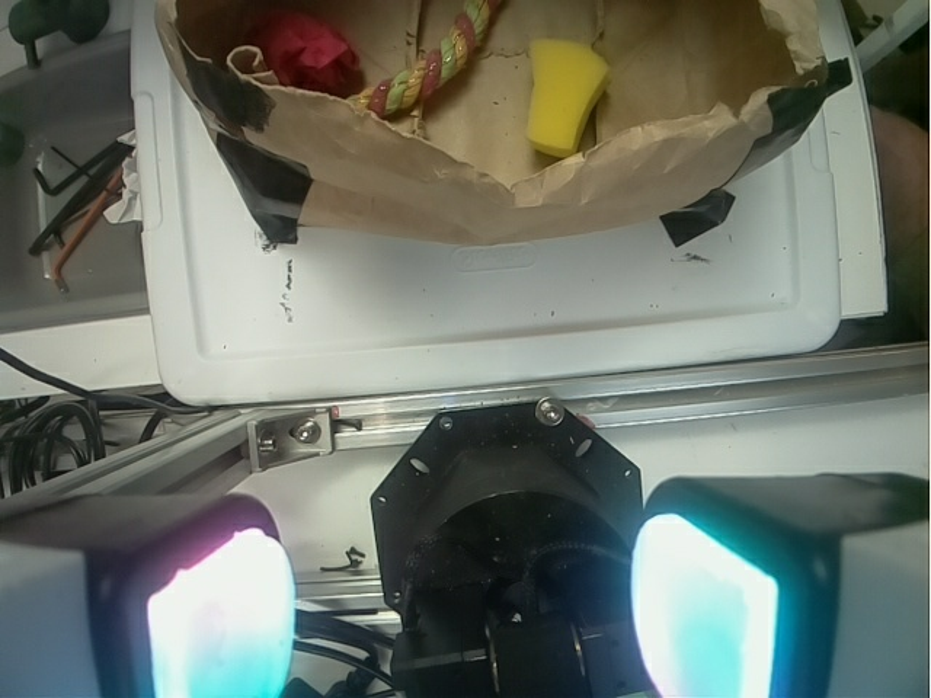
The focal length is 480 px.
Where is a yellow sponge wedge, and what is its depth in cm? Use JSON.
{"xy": [570, 73], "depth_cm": 24.9}
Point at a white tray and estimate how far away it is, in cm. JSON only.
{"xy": [344, 313], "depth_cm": 30.5}
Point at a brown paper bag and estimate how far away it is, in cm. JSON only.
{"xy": [719, 80], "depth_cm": 26.4}
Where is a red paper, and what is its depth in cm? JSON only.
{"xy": [309, 54], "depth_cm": 23.5}
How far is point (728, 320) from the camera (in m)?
0.289
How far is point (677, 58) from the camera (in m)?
0.274
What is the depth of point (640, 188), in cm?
16.9
